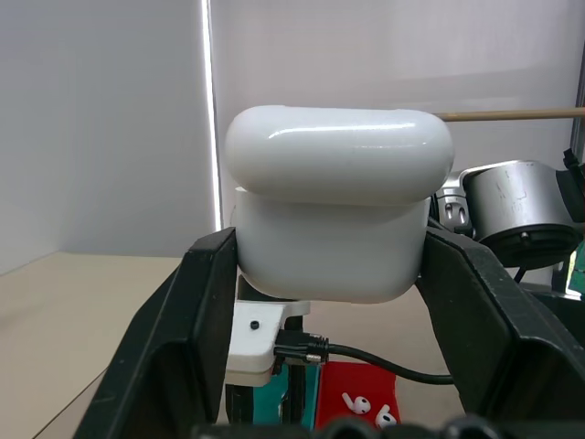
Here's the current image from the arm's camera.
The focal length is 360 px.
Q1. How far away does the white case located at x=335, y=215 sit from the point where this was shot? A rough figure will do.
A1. About 3 in.

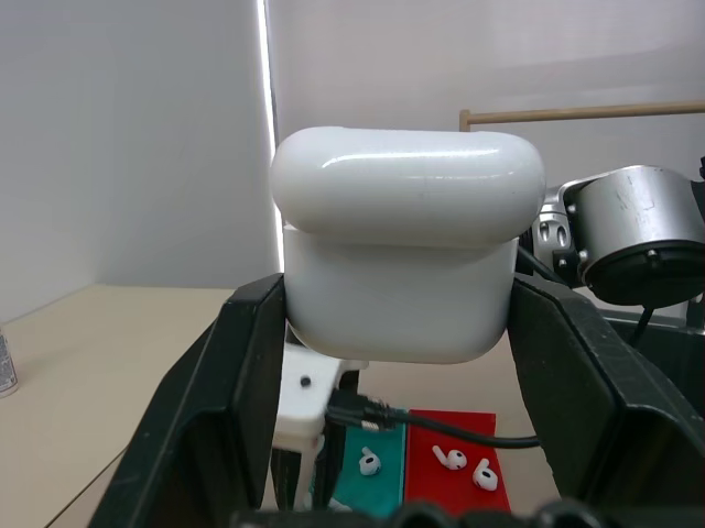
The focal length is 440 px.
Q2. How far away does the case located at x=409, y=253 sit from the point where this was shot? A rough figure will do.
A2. About 4 in.

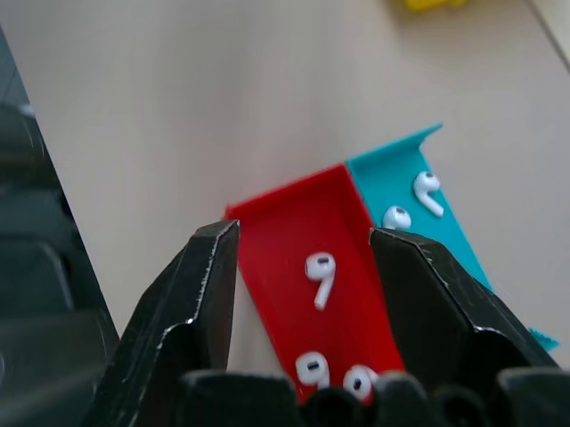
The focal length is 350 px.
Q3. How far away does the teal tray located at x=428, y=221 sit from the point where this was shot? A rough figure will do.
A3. About 8 in.

